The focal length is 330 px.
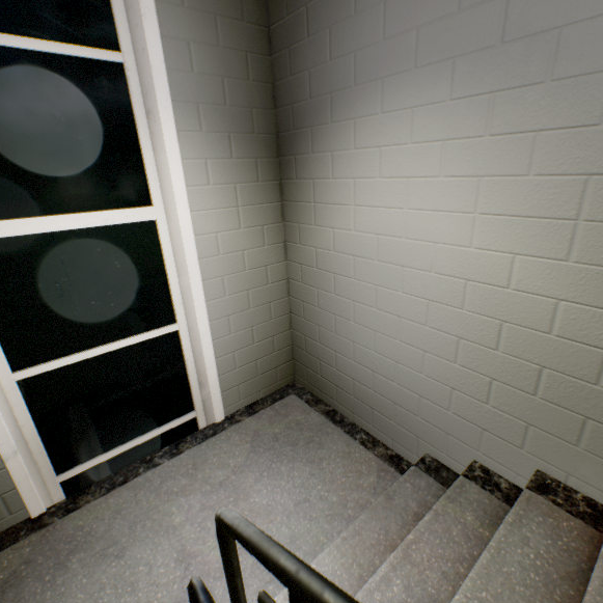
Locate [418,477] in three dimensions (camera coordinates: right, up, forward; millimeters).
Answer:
(731, -1097, 2047)

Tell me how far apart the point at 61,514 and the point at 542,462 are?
284 cm

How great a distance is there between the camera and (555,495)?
151 cm

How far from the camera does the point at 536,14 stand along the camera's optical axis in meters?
1.20

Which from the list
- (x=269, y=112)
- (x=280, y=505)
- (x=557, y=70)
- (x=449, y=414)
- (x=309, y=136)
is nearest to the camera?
(x=557, y=70)

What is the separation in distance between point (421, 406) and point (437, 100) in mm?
1751

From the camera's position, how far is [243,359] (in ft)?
9.55

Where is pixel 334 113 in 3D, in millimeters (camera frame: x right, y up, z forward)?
(211, 1175, 2066)

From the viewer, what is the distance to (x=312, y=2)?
6.47 feet

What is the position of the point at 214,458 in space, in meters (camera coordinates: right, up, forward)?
(-0.65, -1.18, 2.52)

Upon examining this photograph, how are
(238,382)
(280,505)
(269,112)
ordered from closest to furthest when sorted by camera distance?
(280,505)
(269,112)
(238,382)

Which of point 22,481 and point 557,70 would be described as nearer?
point 557,70

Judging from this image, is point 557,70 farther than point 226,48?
No

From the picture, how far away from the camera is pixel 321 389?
3.04 meters

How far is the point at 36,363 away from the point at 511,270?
276 centimetres

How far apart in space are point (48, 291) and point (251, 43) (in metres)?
2.10

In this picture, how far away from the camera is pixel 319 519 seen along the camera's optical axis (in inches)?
79.9

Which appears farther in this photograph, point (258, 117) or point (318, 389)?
point (318, 389)

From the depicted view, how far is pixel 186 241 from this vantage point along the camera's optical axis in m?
2.32

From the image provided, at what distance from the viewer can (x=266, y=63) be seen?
93.1 inches

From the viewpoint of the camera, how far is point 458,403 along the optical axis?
6.29 ft

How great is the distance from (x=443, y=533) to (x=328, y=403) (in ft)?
4.97

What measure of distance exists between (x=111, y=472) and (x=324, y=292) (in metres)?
2.17
